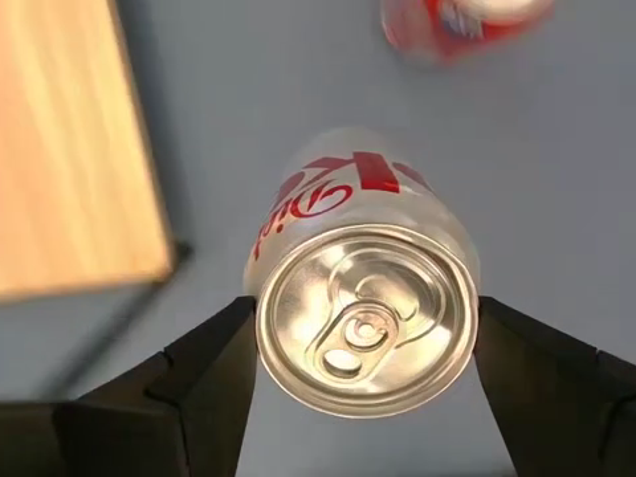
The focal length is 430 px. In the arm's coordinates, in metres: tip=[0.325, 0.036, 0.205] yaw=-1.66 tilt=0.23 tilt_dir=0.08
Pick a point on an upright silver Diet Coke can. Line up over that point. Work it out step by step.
Upright silver Diet Coke can: at (365, 312)
Where the gripper would land: (365, 317)
Error right in the image ≈ 0.000 m
Error up in the image ≈ 0.004 m
Image right, in the arm's axes = (cos(yaw), sin(yaw)) = (cos(-1.66), sin(-1.66)) = (-0.089, -0.996)
Image up, in the arm's axes = (-sin(yaw), cos(yaw)) = (0.996, -0.089)
Move = error right × image right + error up × image up = 0.000 × (-0.089, -0.996) + 0.004 × (0.996, -0.089) = (0.004, 0.000) m
New position = tip + move = (0.325, 0.036) + (0.004, 0.000) = (0.329, 0.036) m
Distance to move = √(0.004² + 0.000²) = 0.004 m
Lined up to begin with (within 0.02 m)? 0.004 < 0.02, so yes
